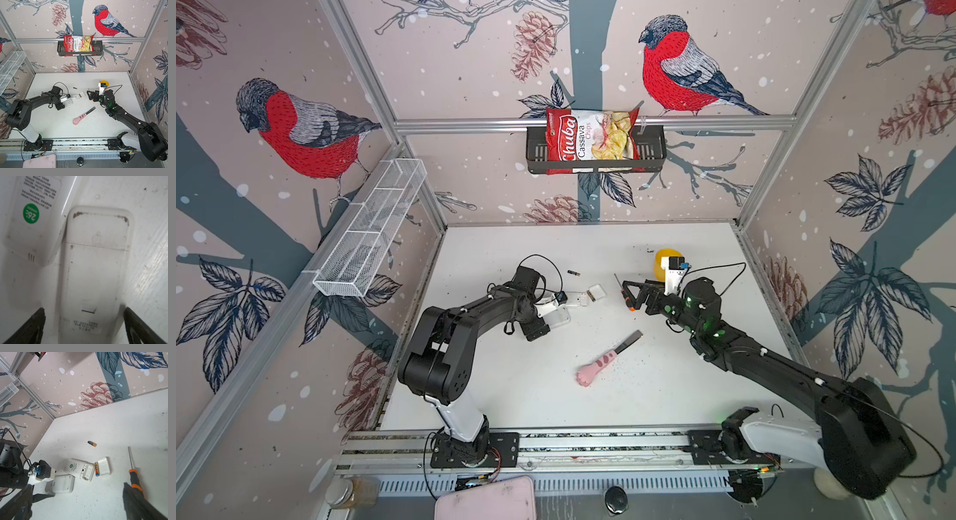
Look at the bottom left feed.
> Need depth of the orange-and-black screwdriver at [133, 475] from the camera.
242 millimetres
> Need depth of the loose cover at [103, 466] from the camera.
311 millimetres
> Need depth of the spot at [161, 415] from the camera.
315 millimetres
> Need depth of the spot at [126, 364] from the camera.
392 millimetres
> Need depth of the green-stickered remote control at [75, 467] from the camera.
349 millimetres
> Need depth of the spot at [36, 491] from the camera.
413 millimetres
